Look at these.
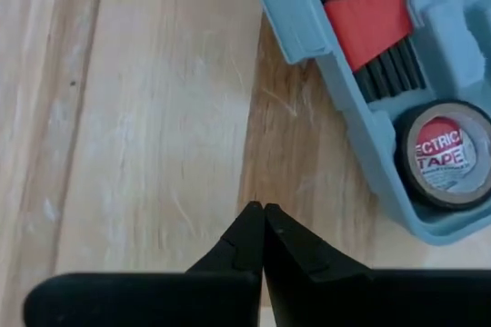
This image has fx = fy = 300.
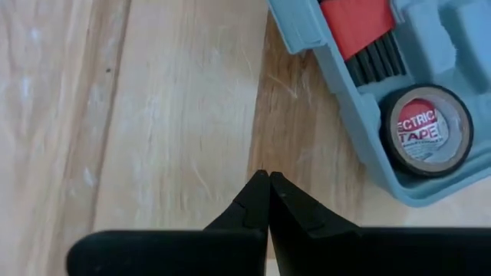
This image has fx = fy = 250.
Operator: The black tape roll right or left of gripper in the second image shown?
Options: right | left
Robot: right
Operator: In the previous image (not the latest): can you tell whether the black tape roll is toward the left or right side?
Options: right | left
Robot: right
